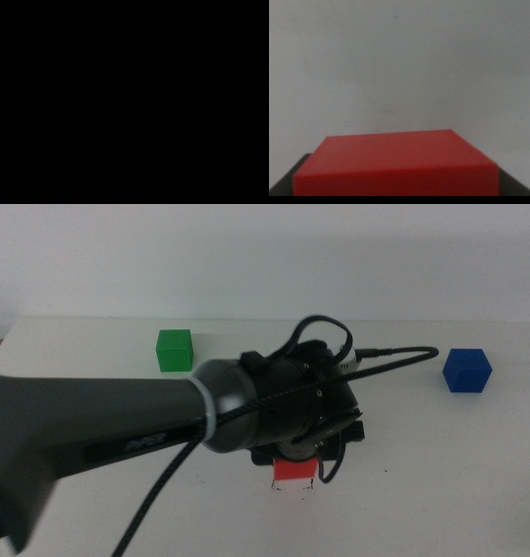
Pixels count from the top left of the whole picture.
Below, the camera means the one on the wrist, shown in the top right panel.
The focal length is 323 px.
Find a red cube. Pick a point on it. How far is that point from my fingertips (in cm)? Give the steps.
Where the fingertips would meet: at (397, 173), depth ≈ 11.9 cm
Red cube: at (394, 176), depth ≈ 9.6 cm
Ahead = object depth − fingertip depth = 9.6 − 11.9 = -2.3 cm
Right of the fingertips ≈ -0.2 cm
Down from the fingertips ≈ -0.5 cm
Total distance = √(ahead² + right² + down²) = √((-2.3)² + (-0.2)² + (-0.5)²) = 2.4 cm
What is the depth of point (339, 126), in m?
0.17
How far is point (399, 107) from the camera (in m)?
0.17
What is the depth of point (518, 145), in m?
0.17
